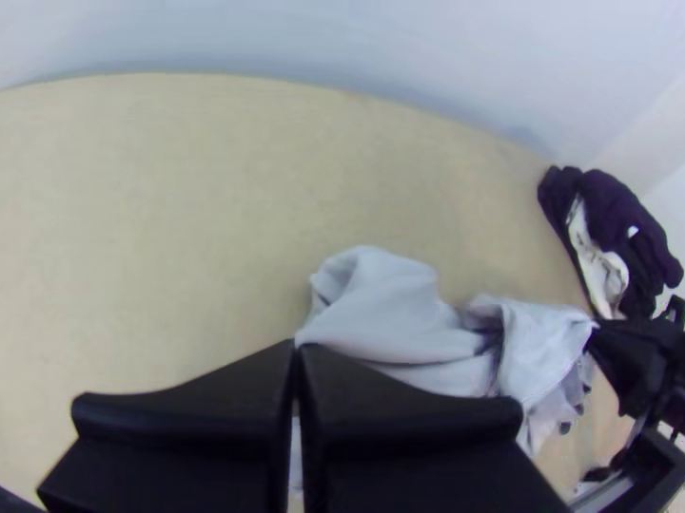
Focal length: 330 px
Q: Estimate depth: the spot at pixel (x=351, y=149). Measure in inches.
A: 15.2
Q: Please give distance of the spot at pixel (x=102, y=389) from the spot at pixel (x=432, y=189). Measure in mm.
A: 422
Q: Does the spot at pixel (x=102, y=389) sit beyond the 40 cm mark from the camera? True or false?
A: false
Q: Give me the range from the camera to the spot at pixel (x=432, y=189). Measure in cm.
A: 41.4
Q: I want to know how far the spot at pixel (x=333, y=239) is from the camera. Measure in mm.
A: 323
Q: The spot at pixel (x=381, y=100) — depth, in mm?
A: 461
